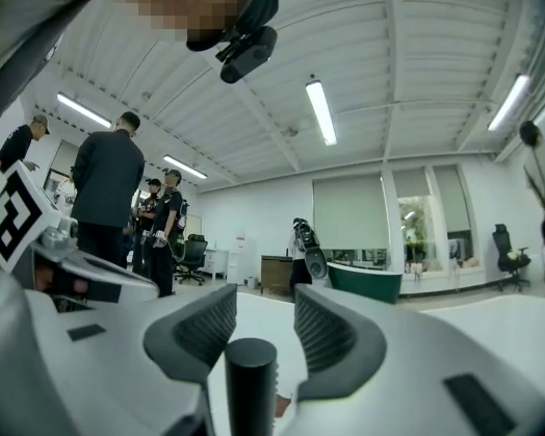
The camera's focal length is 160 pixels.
Query: What's the z-distance of the surface at x=331, y=221 from the camera? In metres, please.
Result: 3.3
Query: Which of the surface at x=248, y=101 and the surface at x=327, y=238 is at the front, depth-wise?
Result: surface at x=248, y=101
Query: What is the distance between the camera and the surface at x=200, y=205? In metres, please.
Result: 5.1
Query: Judging from the image, how far is the surface at x=213, y=270 from the surface at x=331, y=221? In metres, please.
Result: 3.0
